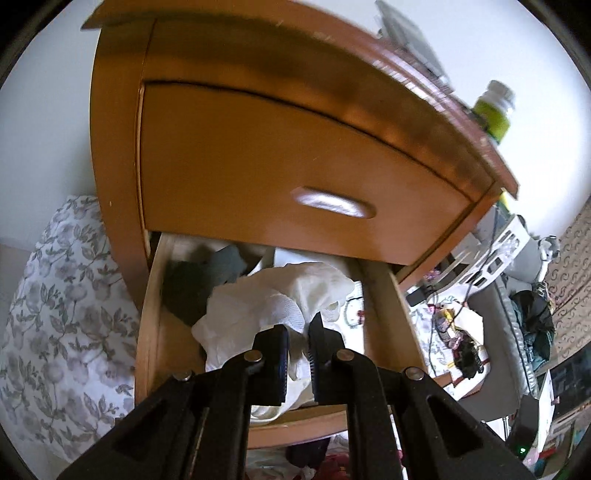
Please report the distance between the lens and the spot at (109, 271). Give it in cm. 39.3 cm
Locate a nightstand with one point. (259, 155)
